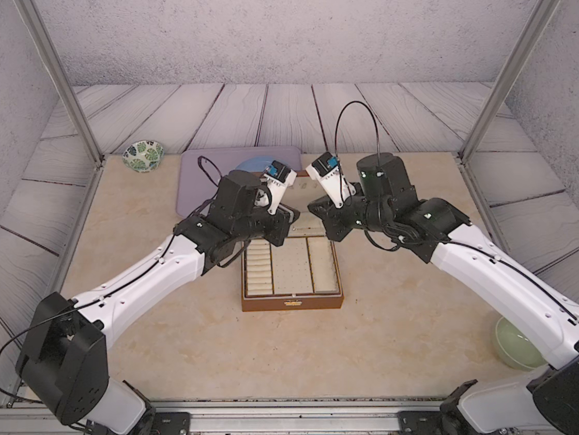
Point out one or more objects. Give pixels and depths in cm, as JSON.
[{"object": "green leaf pattern bowl", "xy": [142, 155], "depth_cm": 121.8}]
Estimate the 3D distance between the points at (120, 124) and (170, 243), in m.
0.745
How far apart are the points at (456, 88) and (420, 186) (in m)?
0.292
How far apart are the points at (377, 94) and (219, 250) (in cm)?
73.9
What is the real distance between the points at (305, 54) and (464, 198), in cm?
61.8
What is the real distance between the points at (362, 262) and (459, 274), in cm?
49.3
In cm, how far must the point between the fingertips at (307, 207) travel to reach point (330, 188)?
10.7
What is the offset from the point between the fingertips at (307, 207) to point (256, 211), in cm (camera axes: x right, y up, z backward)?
-10.0, -0.1, 9.7
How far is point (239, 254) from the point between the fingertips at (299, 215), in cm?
15.4
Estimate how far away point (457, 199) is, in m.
1.130
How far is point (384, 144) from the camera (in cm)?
124.5
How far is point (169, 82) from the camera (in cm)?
107.4
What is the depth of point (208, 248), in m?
0.569
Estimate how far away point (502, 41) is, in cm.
98.3
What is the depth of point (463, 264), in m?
0.489
